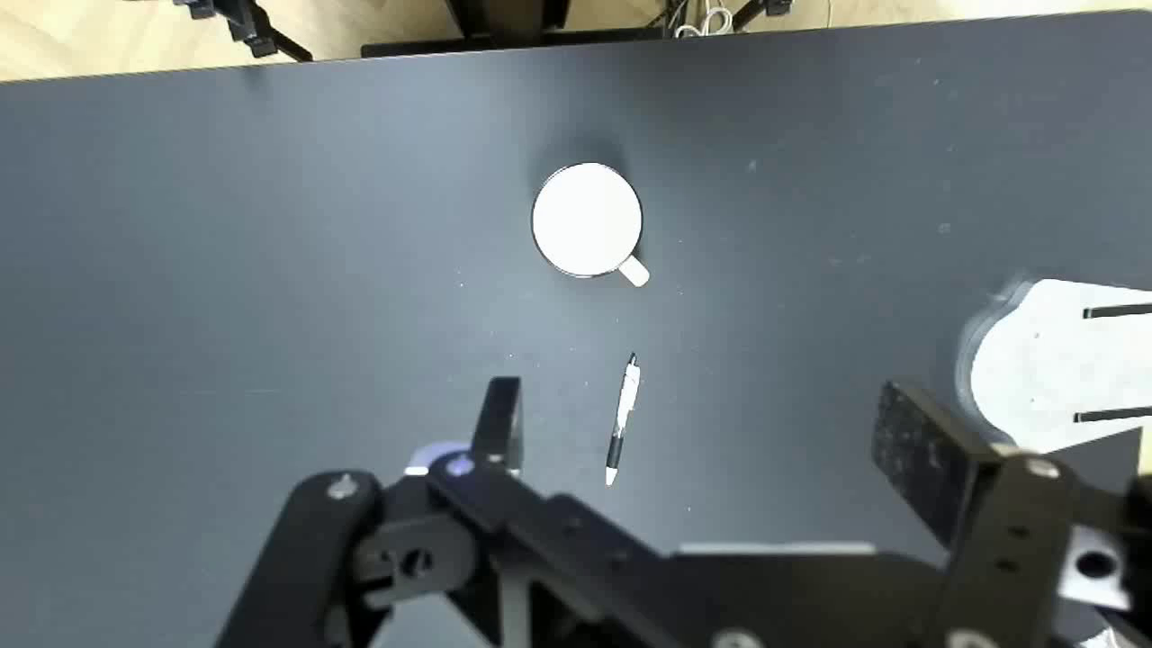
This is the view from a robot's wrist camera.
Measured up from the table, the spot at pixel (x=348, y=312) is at 0.0 cm.
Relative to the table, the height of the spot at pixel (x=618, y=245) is 4.8 cm.
